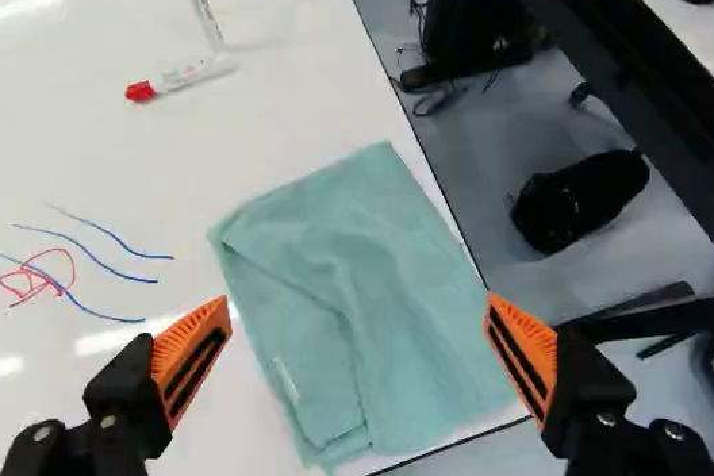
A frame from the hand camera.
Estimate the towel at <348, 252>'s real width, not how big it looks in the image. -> 0.20 m
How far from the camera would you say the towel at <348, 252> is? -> 0.27 m
